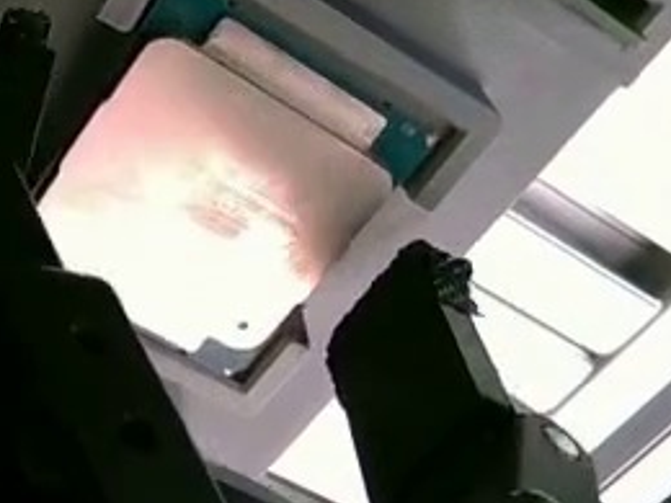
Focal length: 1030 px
closer to camera (point column 140, row 287 vs point column 434, row 447): Point column 434, row 447
point column 525, row 223 range from camera: 185 millimetres
straight-line distance the cpu at pixel column 210, row 194 to point column 434, row 447: 48 millimetres
camera-to-cpu at pixel column 210, row 194 distance: 147 millimetres
camera range to point column 460, row 3: 153 millimetres
depth at point column 150, row 439: 78 millimetres
